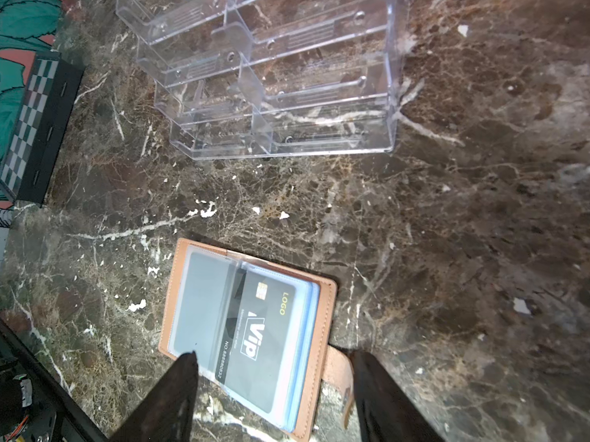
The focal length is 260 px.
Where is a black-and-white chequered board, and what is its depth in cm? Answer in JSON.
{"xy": [41, 81], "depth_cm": 45.4}
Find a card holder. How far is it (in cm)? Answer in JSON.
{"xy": [329, 366], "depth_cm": 17.7}
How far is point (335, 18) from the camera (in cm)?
15.5
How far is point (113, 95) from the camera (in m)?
0.39
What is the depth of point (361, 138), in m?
0.19
